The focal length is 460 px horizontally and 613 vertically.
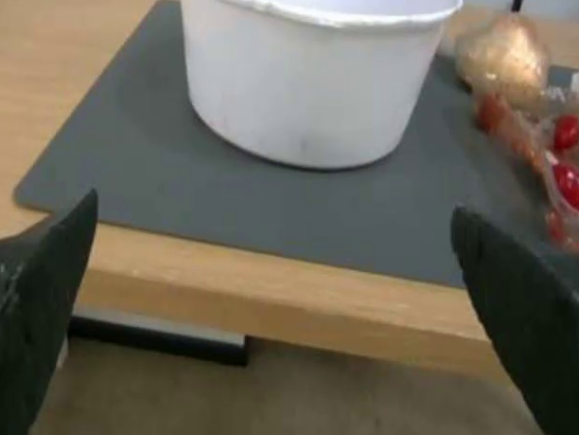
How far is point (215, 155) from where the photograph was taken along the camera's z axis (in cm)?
34.2

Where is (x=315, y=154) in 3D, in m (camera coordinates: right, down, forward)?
(0.017, -0.034, 0.339)

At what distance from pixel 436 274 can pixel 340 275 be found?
0.06 metres

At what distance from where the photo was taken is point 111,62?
427 mm

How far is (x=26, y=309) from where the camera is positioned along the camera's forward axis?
0.280ft

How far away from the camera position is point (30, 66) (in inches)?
15.75

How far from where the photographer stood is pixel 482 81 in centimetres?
48.4

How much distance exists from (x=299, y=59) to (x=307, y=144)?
0.176 ft

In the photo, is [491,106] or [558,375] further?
[491,106]

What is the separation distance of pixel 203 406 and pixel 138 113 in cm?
85.4

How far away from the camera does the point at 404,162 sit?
1.245 feet

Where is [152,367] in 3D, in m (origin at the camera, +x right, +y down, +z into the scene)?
(-0.355, 0.290, 1.154)

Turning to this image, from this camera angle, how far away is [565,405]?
94 millimetres

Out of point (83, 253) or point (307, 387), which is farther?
point (307, 387)

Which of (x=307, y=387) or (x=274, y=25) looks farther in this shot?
(x=307, y=387)

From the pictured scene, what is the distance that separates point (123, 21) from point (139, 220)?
0.31 m

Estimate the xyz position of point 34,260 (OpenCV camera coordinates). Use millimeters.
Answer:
(-52, 7, 89)

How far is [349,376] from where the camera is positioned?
125.3cm

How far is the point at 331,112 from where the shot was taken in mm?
320

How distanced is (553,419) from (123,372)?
3.809ft

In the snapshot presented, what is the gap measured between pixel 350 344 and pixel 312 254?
0.151ft

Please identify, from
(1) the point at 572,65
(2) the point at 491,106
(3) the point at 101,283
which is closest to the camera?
(3) the point at 101,283

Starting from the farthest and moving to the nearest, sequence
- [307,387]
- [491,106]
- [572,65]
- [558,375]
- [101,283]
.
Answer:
1. [307,387]
2. [572,65]
3. [491,106]
4. [101,283]
5. [558,375]
